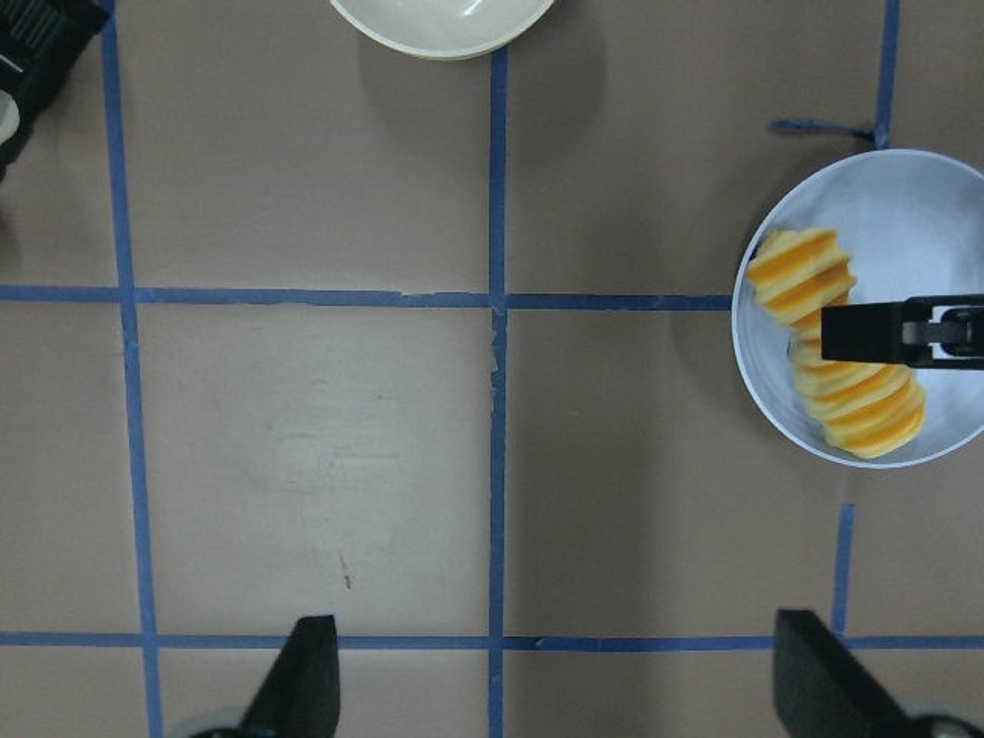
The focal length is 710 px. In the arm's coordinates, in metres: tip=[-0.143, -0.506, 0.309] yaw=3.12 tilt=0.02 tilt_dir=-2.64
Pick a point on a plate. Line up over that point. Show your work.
Plate: at (923, 217)
Where the gripper would land: (510, 409)
Gap right in the picture ≈ 0.269 m
Gap up in the picture ≈ 0.120 m
Picture right, in the arm's axes = (cos(yaw), sin(yaw)) = (cos(3.12), sin(3.12)) = (-1.000, 0.022)
Picture up, in the arm's axes = (-sin(yaw), cos(yaw)) = (-0.022, -1.000)
Move = gap right · picture right + gap up · picture up = 0.269 · (-1.000, 0.022) + 0.120 · (-0.022, -1.000) = (-0.272, -0.114) m
Goal = tip + move = (-0.143, -0.506) + (-0.272, -0.114) = (-0.415, -0.620) m
Length of the move = √((-0.272)² + (-0.114)²) = 0.295 m
Already lined up (within 0.02 m)? 0.295 ≥ 0.02, so no
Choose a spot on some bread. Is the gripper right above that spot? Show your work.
Bread: at (838, 386)
Where the gripper would land: (510, 409)
Gap right in the picture ≈ 0.201 m
Gap up in the picture ≈ 0.015 m
Picture right, in the arm's axes = (cos(yaw), sin(yaw)) = (cos(3.12), sin(3.12)) = (-1.000, 0.022)
Picture up, in the arm's axes = (-sin(yaw), cos(yaw)) = (-0.022, -1.000)
Move = gap right · picture right + gap up · picture up = 0.201 · (-1.000, 0.022) + 0.015 · (-0.022, -1.000) = (-0.201, -0.011) m
Goal = tip + move = (-0.143, -0.506) + (-0.201, -0.011) = (-0.344, -0.517) m
Length of the move = √((-0.201)² + (-0.011)²) = 0.201 m
Lined up (within 0.02 m)? 0.201 ≥ 0.02, so no
